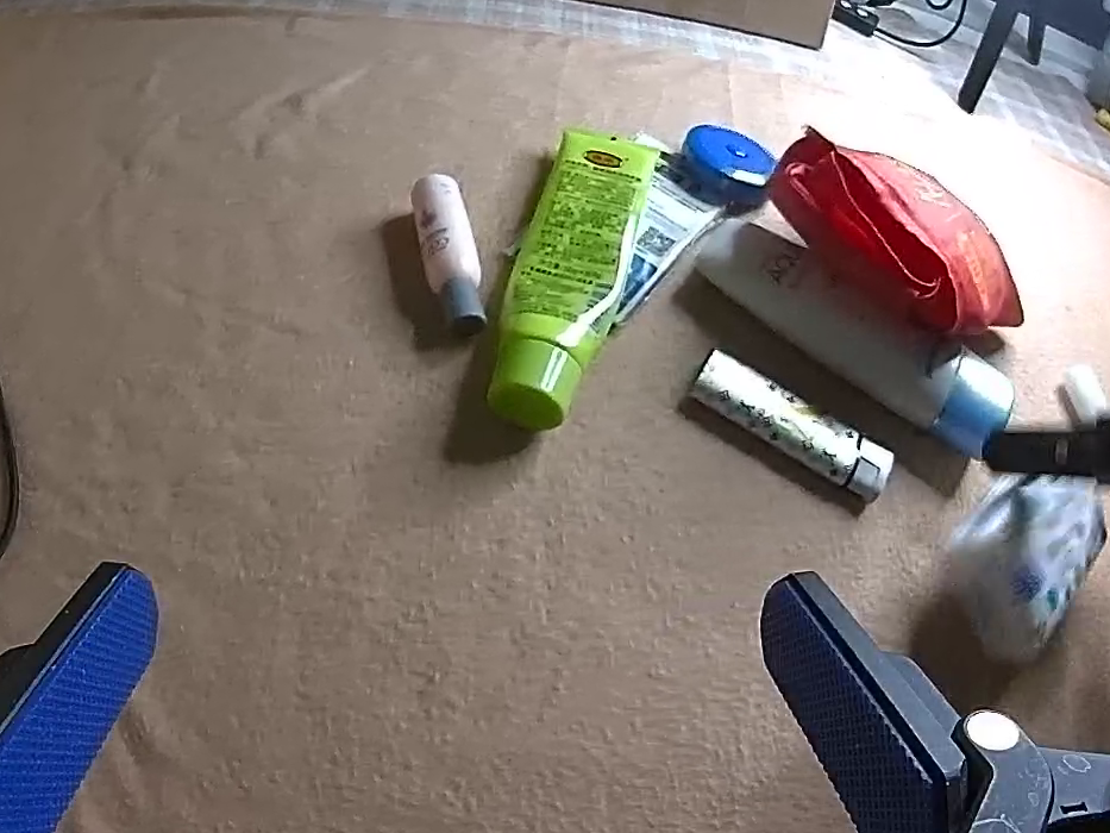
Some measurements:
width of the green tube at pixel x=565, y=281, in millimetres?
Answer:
41
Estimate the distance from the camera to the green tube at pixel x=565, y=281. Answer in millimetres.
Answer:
269
